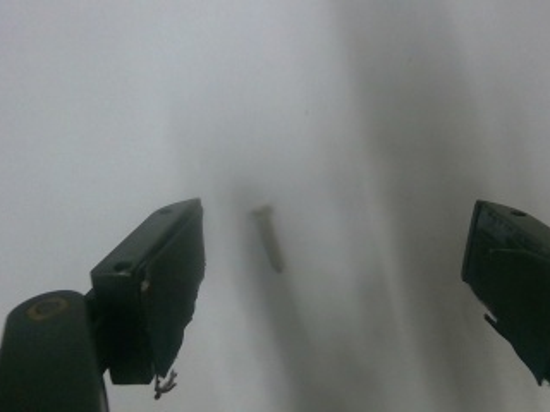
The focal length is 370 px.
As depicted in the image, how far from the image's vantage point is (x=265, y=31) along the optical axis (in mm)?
134

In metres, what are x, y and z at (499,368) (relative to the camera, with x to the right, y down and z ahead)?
(0.087, 0.063, 0.138)

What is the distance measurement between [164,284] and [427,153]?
0.345ft

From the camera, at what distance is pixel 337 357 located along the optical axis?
0.136 m

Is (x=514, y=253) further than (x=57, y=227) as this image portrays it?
No

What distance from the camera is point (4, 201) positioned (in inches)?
5.16

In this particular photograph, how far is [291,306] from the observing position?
13.5cm

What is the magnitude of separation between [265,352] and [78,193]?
0.086 metres

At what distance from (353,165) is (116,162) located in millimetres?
83

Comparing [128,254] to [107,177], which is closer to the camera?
[128,254]

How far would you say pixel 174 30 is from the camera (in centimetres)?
13.2

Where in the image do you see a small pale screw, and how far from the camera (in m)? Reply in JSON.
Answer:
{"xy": [270, 239], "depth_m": 0.135}

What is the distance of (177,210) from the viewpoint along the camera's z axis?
0.305 feet

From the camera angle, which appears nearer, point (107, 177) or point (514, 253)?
point (514, 253)

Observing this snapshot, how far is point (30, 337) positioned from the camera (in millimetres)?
58

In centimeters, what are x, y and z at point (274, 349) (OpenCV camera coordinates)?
(0.0, 5.2, 13.5)

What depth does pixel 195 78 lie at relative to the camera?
133mm

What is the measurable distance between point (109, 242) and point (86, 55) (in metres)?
0.065
